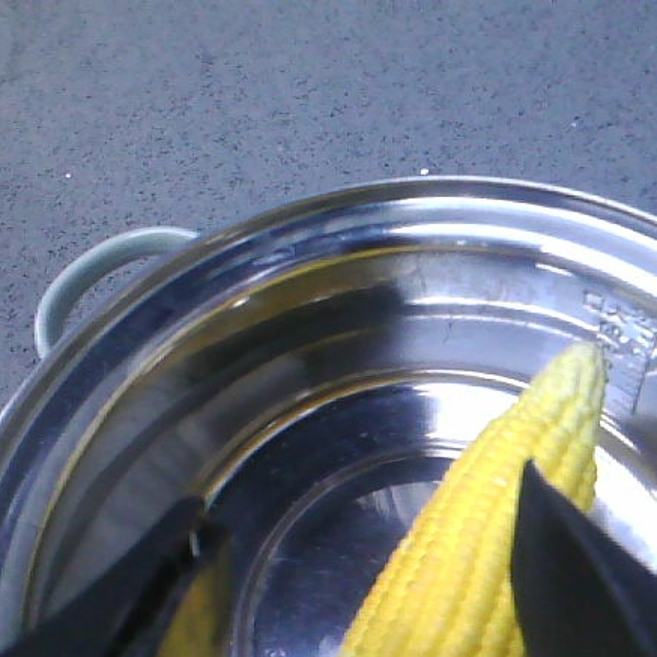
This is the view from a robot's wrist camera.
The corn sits 2 inches from the gripper's fingertips.
